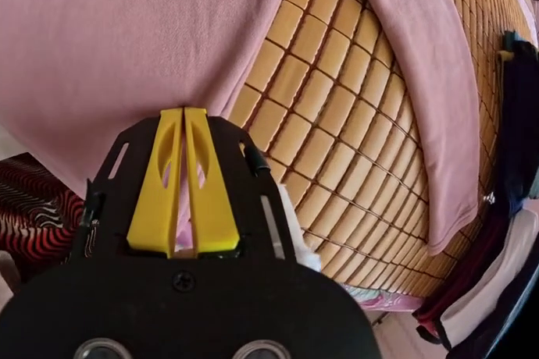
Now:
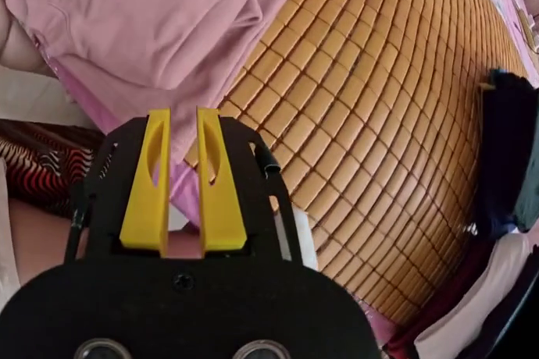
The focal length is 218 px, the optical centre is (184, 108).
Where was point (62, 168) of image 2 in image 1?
[62, 216]
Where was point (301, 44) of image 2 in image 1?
[313, 29]
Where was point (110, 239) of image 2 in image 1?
on the gripper
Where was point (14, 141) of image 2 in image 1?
[2, 206]
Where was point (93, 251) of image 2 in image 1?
on the gripper
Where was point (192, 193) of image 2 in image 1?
hidden
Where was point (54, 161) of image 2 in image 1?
[51, 214]
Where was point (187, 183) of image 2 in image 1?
hidden
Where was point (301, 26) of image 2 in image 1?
[308, 0]
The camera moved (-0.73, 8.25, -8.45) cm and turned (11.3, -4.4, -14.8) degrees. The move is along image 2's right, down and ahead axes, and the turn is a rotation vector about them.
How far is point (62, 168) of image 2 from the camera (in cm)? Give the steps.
Match in image 1: (62, 216)
Lens distortion: too large to triangulate
Estimated depth: about 41.3 cm
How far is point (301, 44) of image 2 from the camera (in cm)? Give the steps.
Match in image 1: (313, 29)
Lens distortion: too large to triangulate
Estimated depth: about 26.9 cm
